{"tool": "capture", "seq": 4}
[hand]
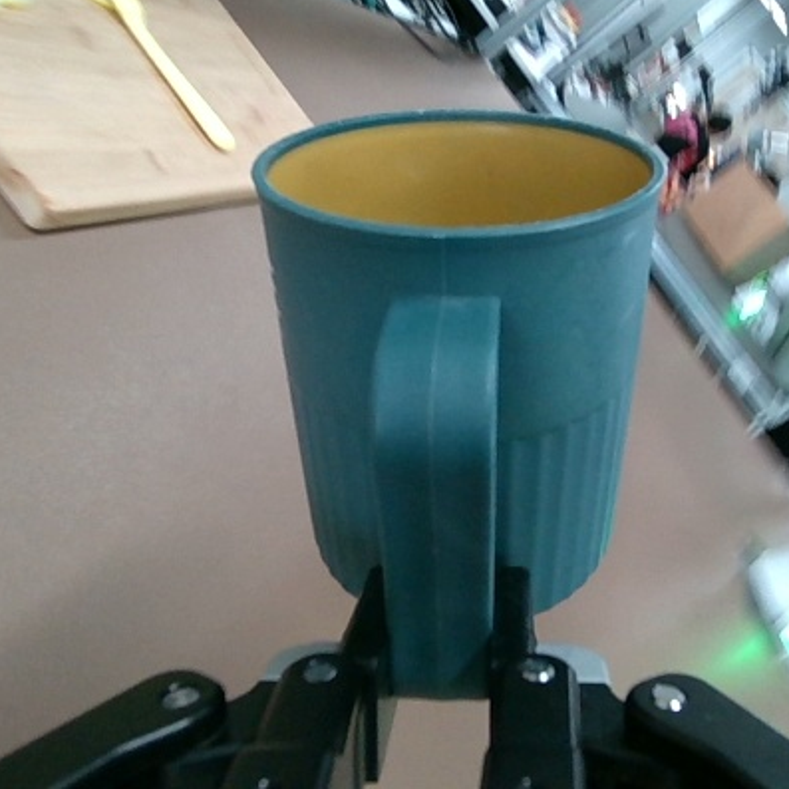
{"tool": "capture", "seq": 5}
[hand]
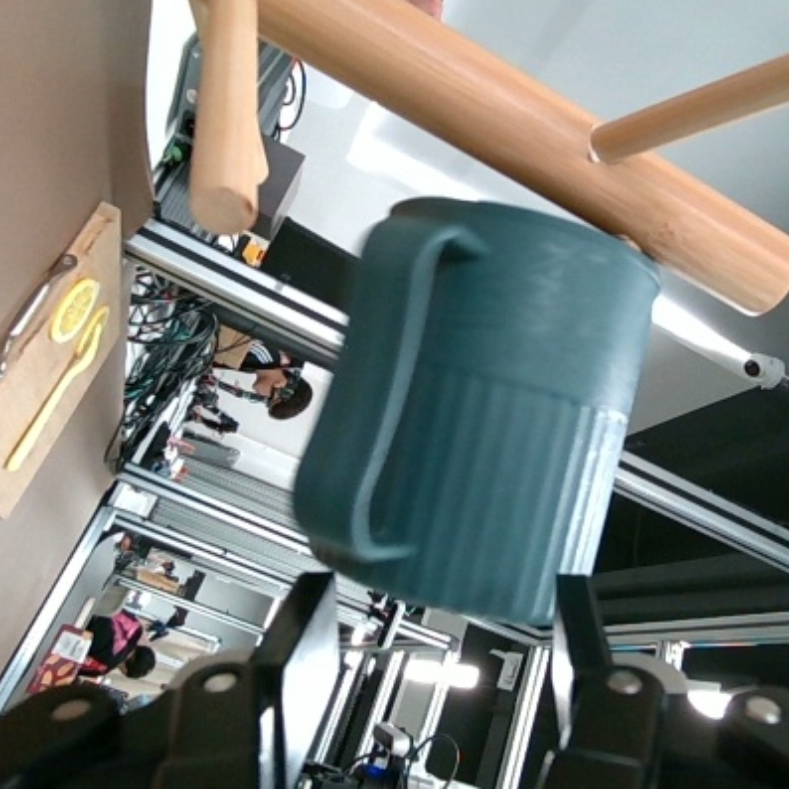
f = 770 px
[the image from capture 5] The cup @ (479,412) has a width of 6.8 centimeters.
